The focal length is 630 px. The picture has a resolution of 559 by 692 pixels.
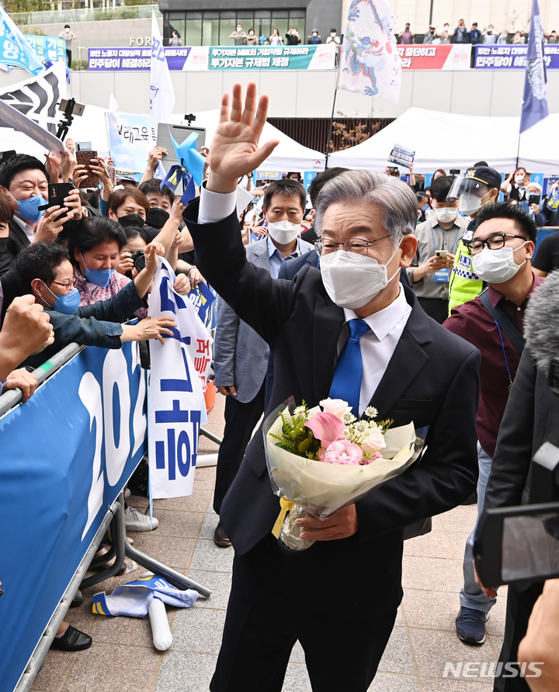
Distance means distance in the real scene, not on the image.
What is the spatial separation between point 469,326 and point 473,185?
3229mm

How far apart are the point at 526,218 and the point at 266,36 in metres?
34.6

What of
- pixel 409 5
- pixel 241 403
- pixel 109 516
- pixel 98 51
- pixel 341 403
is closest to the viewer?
pixel 341 403

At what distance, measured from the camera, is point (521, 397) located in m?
2.01

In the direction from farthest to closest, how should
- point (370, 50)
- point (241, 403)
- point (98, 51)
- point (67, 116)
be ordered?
point (98, 51)
point (370, 50)
point (67, 116)
point (241, 403)

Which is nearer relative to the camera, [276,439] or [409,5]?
[276,439]

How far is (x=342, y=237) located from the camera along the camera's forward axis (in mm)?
1848

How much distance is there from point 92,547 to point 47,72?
459 cm

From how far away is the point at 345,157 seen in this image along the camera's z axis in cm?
1409

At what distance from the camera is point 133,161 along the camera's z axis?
9.05 meters

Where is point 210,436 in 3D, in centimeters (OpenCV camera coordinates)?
(-58, 76, 534)

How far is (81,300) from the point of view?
3607 mm

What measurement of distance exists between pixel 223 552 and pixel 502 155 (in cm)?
1279

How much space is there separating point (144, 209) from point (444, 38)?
2421cm

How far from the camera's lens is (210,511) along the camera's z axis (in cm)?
434

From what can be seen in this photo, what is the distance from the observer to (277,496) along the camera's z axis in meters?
1.88

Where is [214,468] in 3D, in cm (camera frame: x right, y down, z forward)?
(-52, 99, 509)

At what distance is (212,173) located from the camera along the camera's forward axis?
5.66ft

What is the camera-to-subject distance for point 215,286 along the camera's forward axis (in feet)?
6.17

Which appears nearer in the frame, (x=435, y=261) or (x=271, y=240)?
(x=271, y=240)

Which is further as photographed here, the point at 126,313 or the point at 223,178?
the point at 126,313

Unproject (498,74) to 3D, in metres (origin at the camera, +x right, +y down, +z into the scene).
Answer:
(8.40, -10.42, 24.39)

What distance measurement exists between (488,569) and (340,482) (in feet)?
2.33
